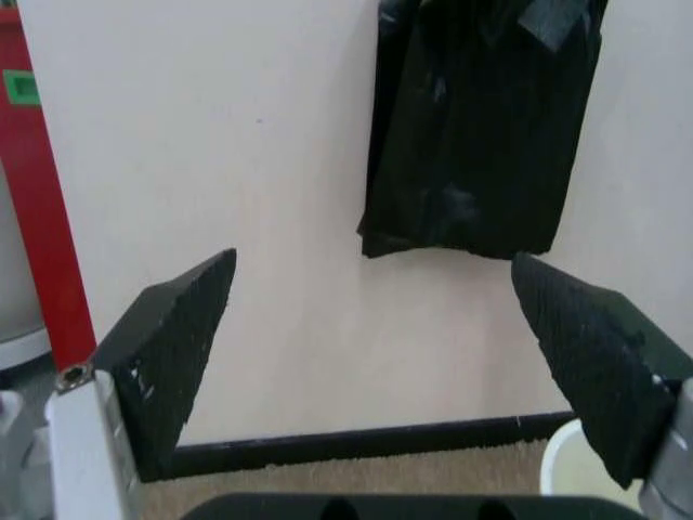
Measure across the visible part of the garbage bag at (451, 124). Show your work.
Real size ≈ 28.9 cm
Endpoints: (373, 117), (578, 137)
Apparent size = √((578 - 373)² + (137 - 117)²) = 206 px
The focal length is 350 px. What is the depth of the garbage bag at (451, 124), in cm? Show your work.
Distance = focal length · real size / apparent size = 350 · 28.9 / 206 = 49.1 cm
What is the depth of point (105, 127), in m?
0.459
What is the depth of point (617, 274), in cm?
65.1
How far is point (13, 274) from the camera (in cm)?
69.8
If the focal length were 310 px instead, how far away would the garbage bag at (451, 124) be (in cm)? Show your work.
Distance = focal length · real size / apparent size = 310 · 28.9 / 206 = 43.5 cm
